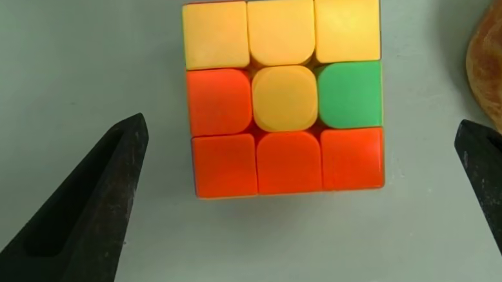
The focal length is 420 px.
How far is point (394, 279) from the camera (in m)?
0.182
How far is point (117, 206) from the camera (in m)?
0.097
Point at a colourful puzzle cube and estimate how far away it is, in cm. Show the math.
Location: (284, 80)
Endpoints: (188, 101), (381, 91)
Span in pixels = sqrt((381 - 188)^2 + (101 - 91)^2) = 193 px
Physical span ≈ 5.5 cm
Distance from the camera = focal length * physical span / span in pixels = 420 * 5.5 / 193 = 12.0 cm
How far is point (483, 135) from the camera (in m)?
0.110
